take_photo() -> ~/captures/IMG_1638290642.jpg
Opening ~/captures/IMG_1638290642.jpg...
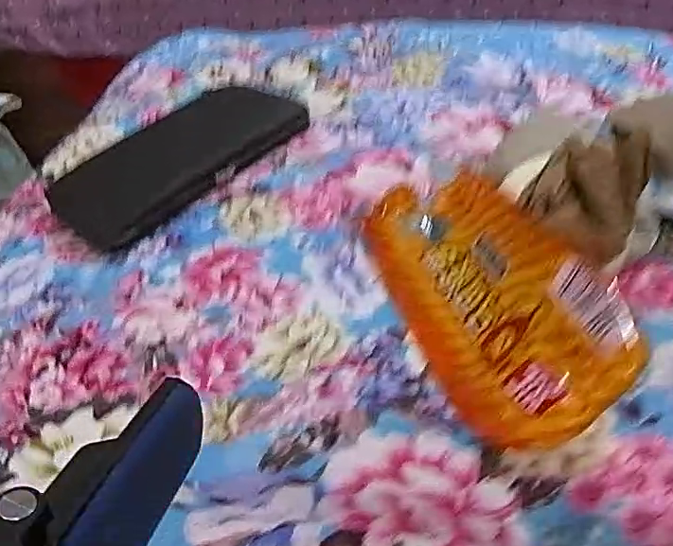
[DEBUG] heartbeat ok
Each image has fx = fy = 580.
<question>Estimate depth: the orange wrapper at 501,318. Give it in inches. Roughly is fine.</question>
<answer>Roughly 7 inches.</answer>
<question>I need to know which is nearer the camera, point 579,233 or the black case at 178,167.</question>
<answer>Point 579,233.</answer>
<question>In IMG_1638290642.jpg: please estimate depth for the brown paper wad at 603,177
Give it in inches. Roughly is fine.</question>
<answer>Roughly 7 inches.</answer>
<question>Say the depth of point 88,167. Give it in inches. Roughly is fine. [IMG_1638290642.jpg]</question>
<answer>Roughly 12 inches.</answer>
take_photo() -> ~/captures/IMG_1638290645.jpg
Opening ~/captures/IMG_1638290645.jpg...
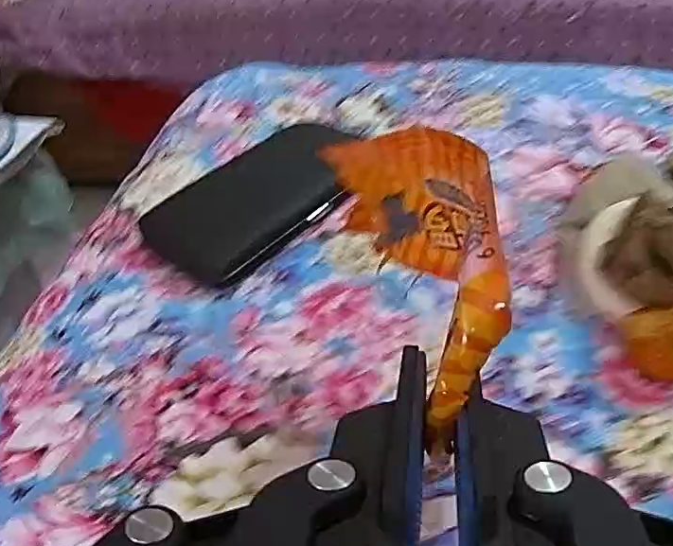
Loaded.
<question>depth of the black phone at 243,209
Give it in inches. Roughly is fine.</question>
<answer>Roughly 13 inches.</answer>
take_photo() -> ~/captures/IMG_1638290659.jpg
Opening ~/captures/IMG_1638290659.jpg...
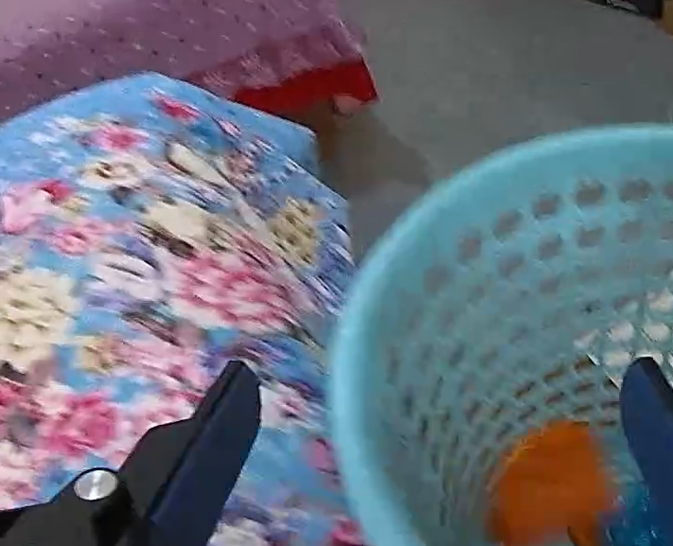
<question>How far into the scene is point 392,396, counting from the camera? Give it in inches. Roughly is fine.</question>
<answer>Roughly 8 inches.</answer>
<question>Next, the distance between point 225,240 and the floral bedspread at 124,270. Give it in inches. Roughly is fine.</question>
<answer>Roughly 2 inches.</answer>
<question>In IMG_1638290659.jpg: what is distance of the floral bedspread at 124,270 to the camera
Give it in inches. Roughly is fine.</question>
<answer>Roughly 10 inches.</answer>
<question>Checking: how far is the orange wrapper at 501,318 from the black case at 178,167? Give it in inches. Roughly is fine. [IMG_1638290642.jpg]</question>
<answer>Roughly 8 inches.</answer>
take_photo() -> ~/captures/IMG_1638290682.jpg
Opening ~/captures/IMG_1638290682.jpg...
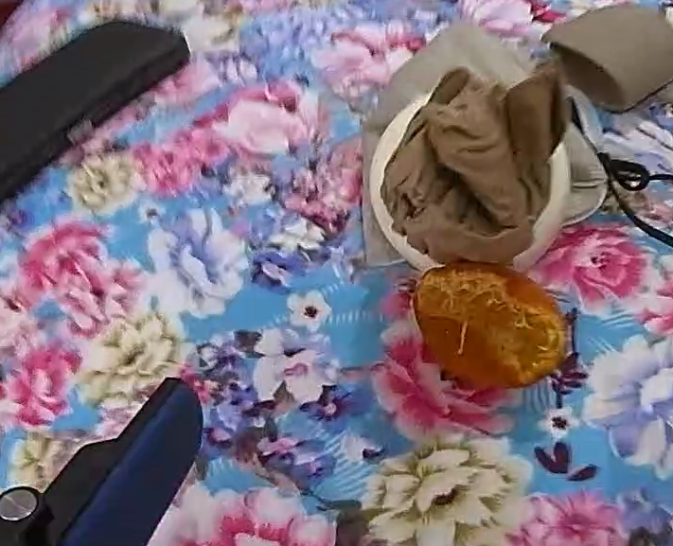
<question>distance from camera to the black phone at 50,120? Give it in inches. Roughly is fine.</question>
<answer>Roughly 9 inches.</answer>
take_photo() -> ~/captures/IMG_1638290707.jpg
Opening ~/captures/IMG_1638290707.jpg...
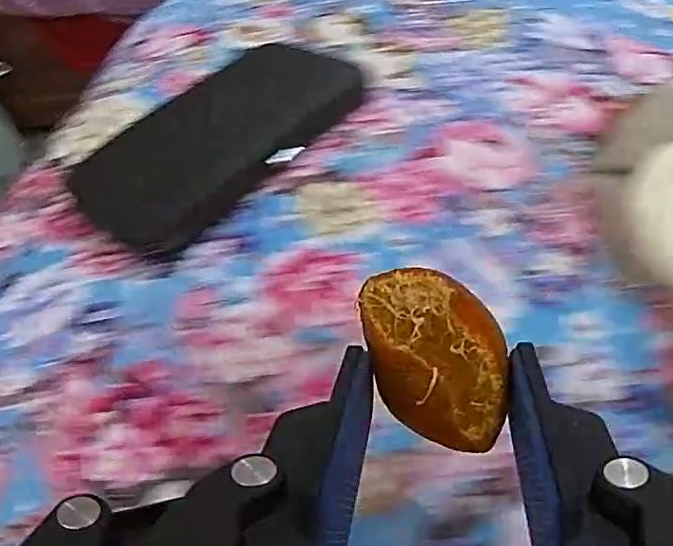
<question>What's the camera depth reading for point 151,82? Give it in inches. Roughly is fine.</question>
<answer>Roughly 13 inches.</answer>
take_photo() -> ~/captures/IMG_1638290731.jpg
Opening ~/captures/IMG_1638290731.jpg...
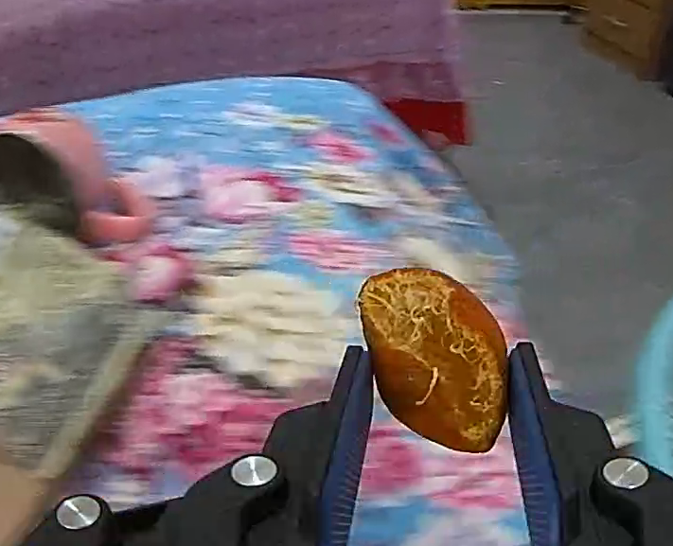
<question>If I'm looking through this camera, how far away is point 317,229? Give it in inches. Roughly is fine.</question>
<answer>Roughly 11 inches.</answer>
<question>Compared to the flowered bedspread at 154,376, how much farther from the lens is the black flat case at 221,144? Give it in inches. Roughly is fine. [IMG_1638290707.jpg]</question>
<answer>Roughly 3 inches.</answer>
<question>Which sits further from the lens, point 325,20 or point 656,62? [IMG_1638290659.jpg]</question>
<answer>Point 656,62.</answer>
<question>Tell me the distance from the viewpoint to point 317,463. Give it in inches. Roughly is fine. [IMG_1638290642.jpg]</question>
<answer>Roughly 7 inches.</answer>
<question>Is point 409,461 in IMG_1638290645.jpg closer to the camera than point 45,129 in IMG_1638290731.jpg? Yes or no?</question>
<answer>Yes.</answer>
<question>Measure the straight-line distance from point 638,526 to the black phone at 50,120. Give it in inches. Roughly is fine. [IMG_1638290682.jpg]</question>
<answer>Roughly 10 inches.</answer>
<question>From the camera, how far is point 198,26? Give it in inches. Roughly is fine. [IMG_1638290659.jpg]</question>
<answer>Roughly 36 inches.</answer>
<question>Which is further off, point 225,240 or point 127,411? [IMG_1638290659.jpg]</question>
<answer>Point 225,240.</answer>
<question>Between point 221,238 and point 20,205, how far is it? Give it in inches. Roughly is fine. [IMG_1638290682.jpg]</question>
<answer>Roughly 4 inches.</answer>
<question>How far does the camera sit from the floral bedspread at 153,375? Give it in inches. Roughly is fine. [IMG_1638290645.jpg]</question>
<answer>Roughly 10 inches.</answer>
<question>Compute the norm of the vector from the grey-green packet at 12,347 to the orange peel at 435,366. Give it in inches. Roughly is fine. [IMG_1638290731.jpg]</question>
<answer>Roughly 7 inches.</answer>
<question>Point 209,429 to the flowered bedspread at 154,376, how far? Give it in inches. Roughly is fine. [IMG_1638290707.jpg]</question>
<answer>Roughly 1 inch.</answer>
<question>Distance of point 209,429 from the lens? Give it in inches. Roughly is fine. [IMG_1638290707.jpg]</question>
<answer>Roughly 7 inches.</answer>
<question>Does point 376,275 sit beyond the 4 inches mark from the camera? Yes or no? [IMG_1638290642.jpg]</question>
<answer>Yes.</answer>
